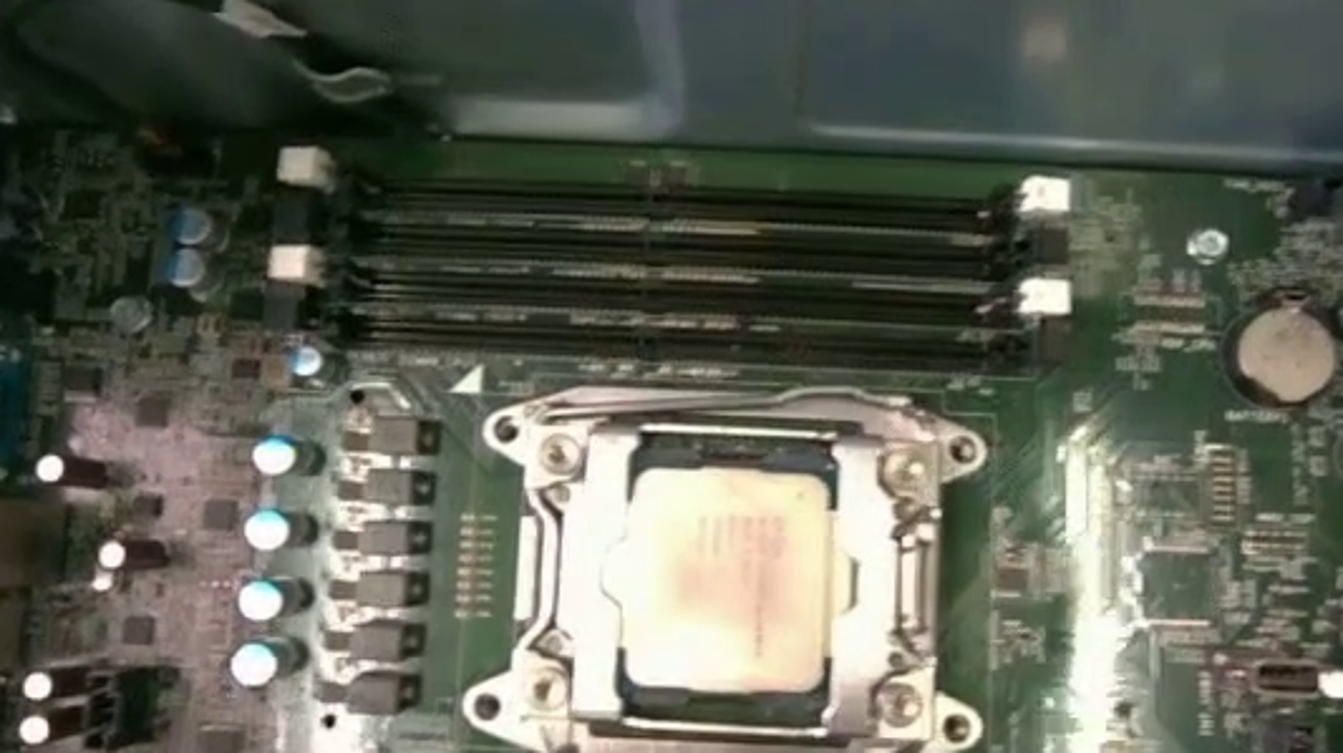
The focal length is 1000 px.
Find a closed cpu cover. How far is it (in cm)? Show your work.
Pixel: (883, 570)
Edges: (517, 576), (935, 584)
Span in the image = √((935 - 517)² + (584 - 576)²) = 418 px
True span ≈ 8.3 cm
Distance = focal length × true span / span in the image = 1000 × 8.3 / 418 = 19.9 cm
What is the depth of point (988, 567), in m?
0.204
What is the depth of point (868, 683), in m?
0.195
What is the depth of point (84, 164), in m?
0.214
